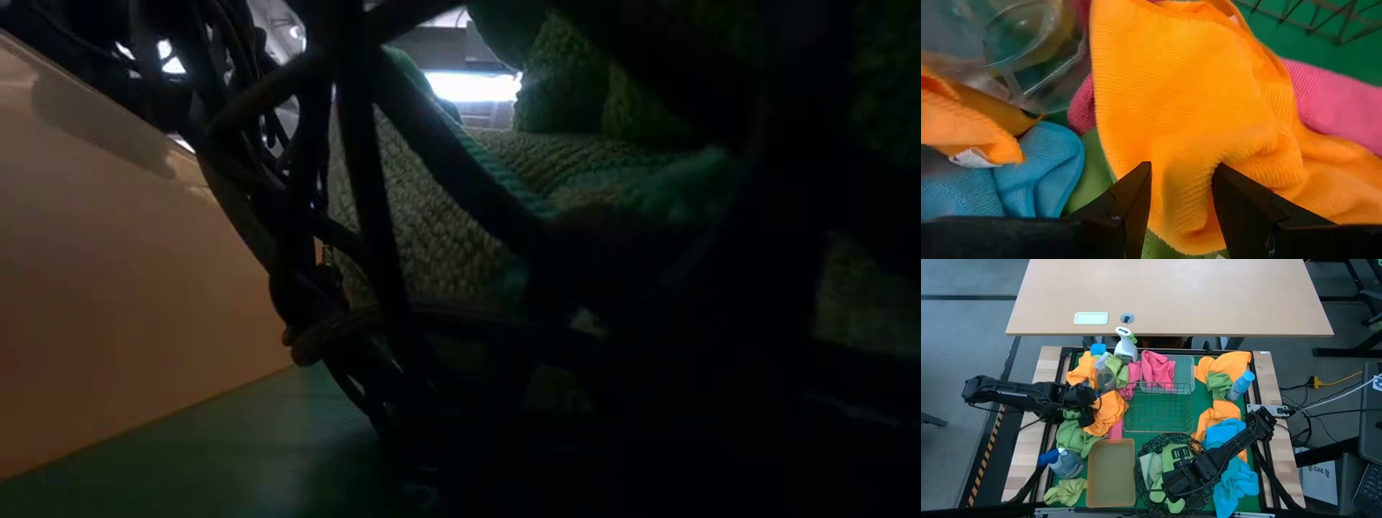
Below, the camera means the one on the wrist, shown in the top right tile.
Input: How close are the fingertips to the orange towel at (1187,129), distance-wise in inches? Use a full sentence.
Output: The orange towel at (1187,129) lies roughly 1 inch from the fingertips.
